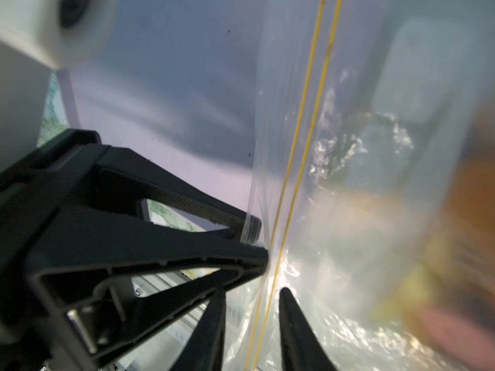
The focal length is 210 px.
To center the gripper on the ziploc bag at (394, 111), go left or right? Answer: right
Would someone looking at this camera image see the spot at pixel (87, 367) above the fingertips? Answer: no
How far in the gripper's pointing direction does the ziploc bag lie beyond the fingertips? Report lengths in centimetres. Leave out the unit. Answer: 4.3
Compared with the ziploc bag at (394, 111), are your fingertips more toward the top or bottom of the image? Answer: bottom
